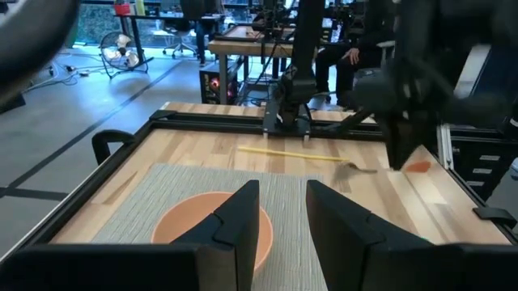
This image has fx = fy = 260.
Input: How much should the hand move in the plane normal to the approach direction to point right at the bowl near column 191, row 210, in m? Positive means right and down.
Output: (-0.110, 0.156)
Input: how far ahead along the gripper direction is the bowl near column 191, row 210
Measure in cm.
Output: 22.4
